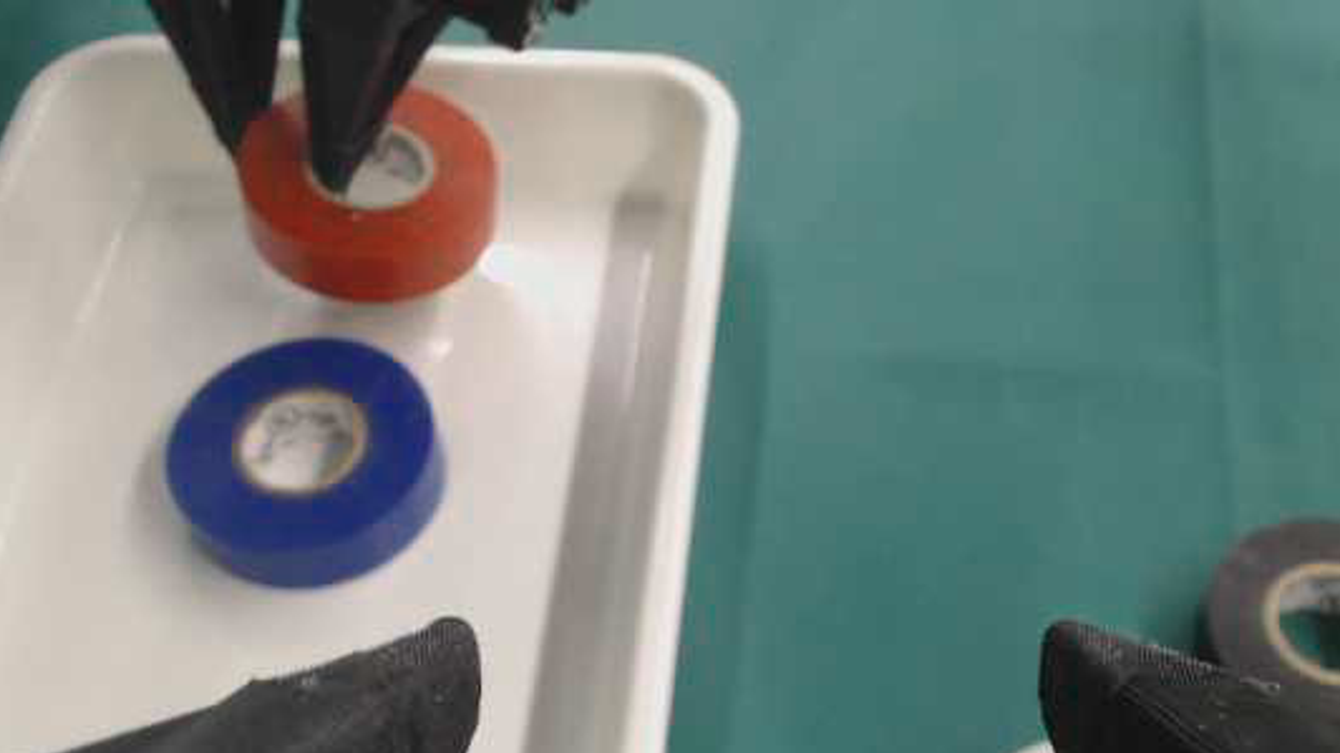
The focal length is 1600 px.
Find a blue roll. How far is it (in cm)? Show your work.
Location: (306, 454)
Edge pixels: (190, 522), (426, 404)
Size in pixels = √((426 − 190)² + (522 − 404)²) = 264 px
Real size ≈ 7.3 cm
Distance = focal length × real size / size in pixels = 1600 × 7.3 / 264 = 44.2 cm
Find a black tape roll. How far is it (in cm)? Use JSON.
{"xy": [1328, 567], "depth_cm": 43.1}
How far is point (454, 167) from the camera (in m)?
0.469
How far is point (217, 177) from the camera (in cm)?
53.8
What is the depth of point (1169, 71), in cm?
56.1
